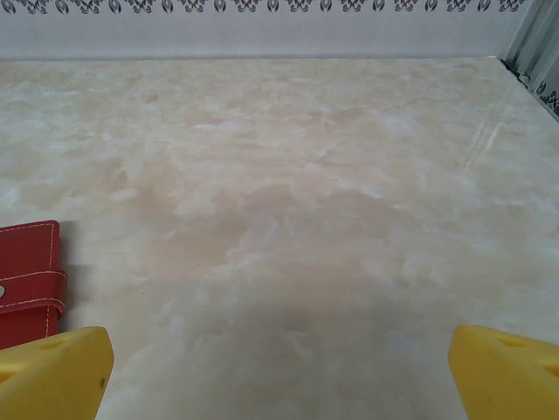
Does the end effector need a leftward or rightward shift to align with the red card holder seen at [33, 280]?
left
